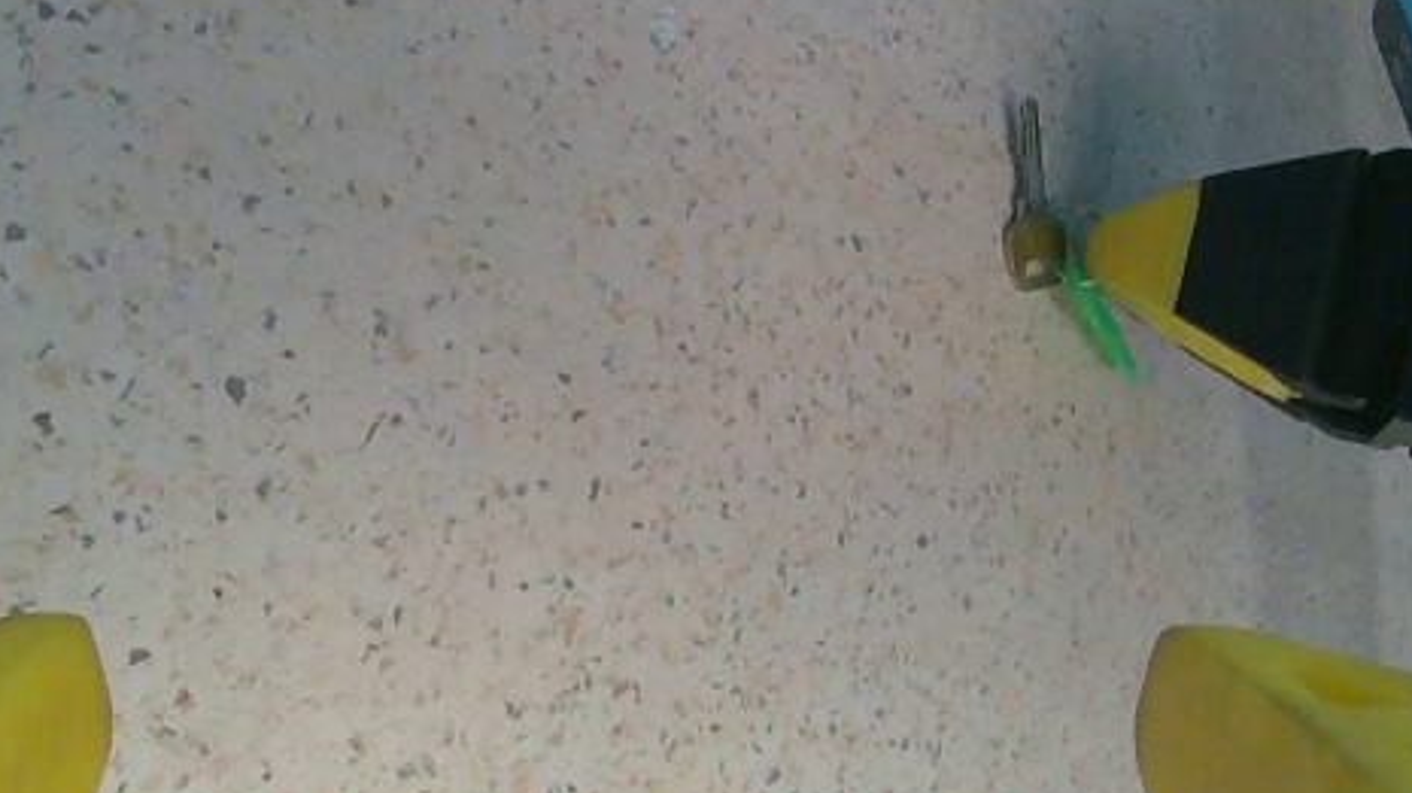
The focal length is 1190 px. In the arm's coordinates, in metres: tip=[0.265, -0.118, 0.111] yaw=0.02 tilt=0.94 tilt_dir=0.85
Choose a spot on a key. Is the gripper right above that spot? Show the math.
Key: at (1027, 174)
Going straight down, the gripper lands at: (144, 577)
Offset right in the picture ≈ 0.239 m
Offset up in the picture ≈ 0.095 m
Picture right, in the arm's axes = (cos(yaw), sin(yaw)) = (cos(0.02), sin(0.02)) = (1.000, 0.020)
Picture up, in the arm's axes = (-sin(yaw), cos(yaw)) = (-0.020, 1.000)
Move = offset right * picture right + offset up * picture up = 0.239 * (1.000, 0.020) + 0.095 * (-0.020, 1.000) = (0.237, 0.100) m
Target = tip + move = (0.265, -0.118) + (0.237, 0.100) = (0.502, -0.018) m
Distance to move = sqrt(0.237^2 + 0.100^2) = 0.257 m
Lined up (within 0.02 m)? 0.257 >= 0.02, so no
